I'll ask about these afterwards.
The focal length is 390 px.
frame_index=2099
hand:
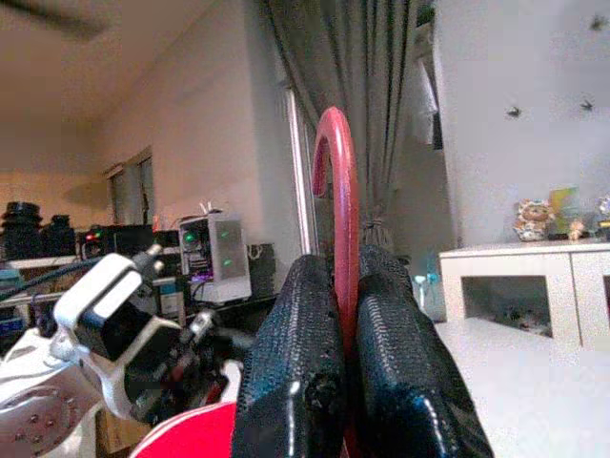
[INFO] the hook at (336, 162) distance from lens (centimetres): 8
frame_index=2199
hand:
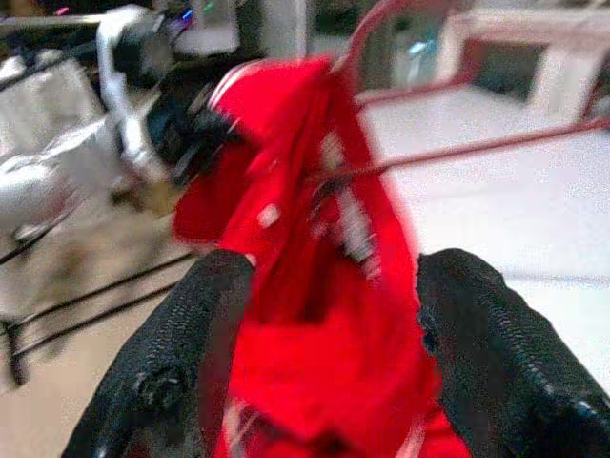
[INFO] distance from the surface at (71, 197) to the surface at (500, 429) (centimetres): 34
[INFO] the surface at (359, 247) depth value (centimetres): 31
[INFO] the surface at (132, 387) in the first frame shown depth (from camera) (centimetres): 25
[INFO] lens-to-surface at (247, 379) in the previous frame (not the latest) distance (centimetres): 6
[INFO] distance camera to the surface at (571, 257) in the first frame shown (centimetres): 90
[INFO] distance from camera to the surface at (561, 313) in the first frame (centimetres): 92
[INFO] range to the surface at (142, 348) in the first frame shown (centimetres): 25
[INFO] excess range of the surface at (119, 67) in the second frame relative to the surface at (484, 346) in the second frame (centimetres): 19
